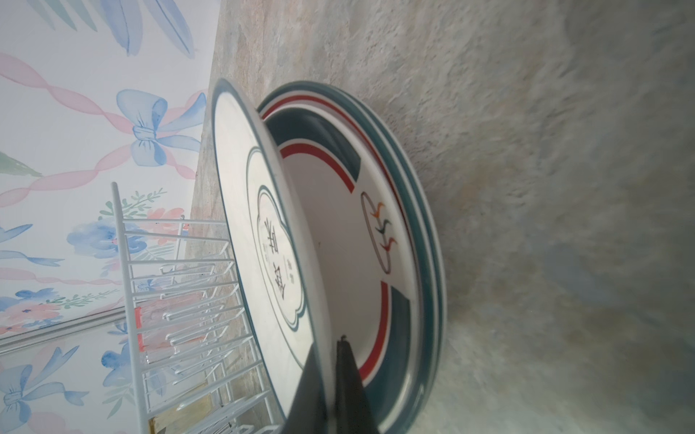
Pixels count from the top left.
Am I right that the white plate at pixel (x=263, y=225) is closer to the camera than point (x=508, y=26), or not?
nope
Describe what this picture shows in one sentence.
Dark gripper fingers at the bottom edge hold a white plate in front of other plates with teal and red bands, with a white rack to the left, a mottled grey surface, and a pale background patterned with flowers and bows.
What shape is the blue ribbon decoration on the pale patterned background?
A tied bow
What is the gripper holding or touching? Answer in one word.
Plate
